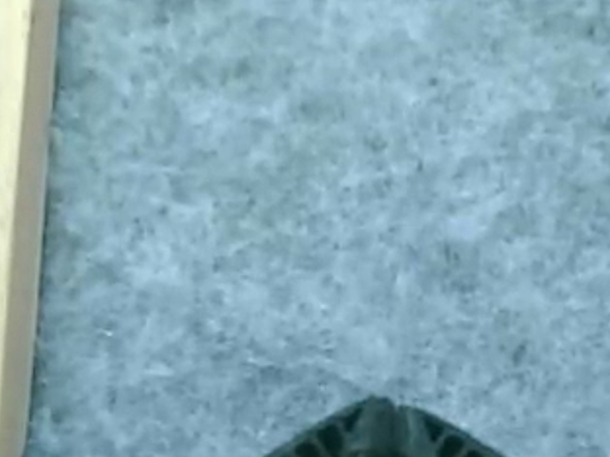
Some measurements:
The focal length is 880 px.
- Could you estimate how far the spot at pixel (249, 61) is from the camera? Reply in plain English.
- Roughly 15.8 cm.
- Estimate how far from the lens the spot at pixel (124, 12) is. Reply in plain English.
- Close to 16.5 cm.
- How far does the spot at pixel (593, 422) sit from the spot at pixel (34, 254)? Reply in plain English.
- About 9.5 cm.
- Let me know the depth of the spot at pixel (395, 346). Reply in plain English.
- Roughly 14.2 cm from the viewpoint.
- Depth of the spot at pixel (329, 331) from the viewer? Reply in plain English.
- 14.5 cm.
